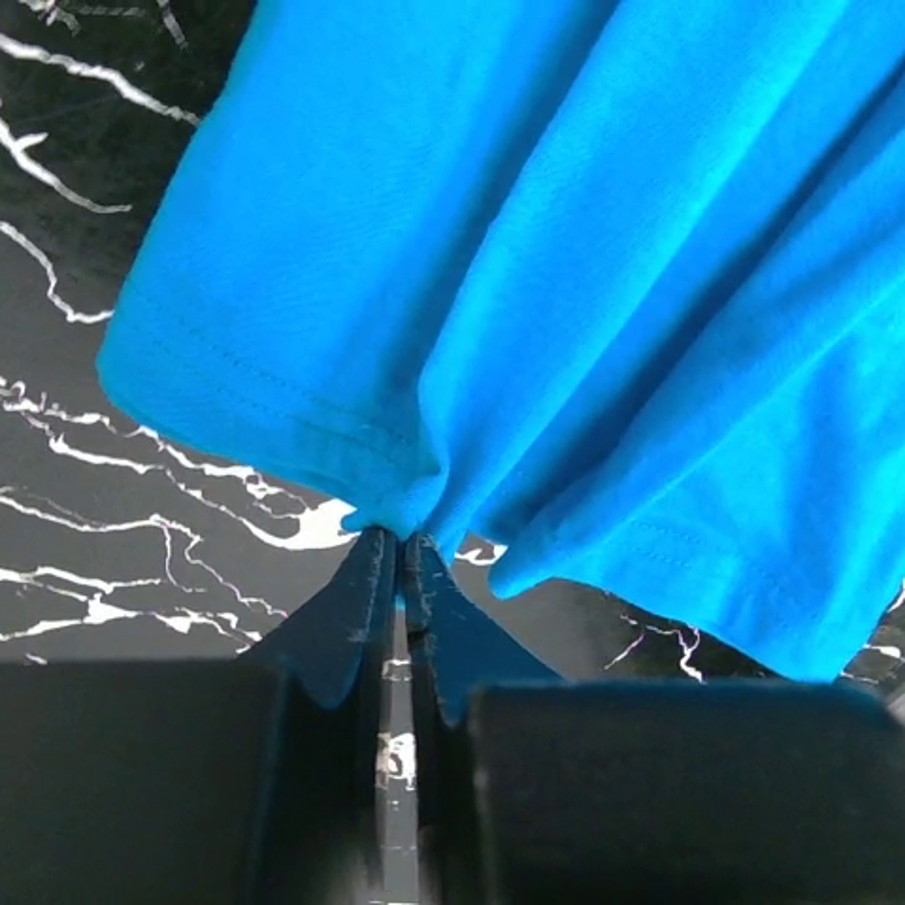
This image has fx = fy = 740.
**Tell me how much farther the gripper must advance to line up with the blue cloth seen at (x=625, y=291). [centimetres] Leave out the unit.**
3.4

**How far should you strafe to line up with the blue cloth? [centimetres] Leave out the unit. Positive means right.**
4.3

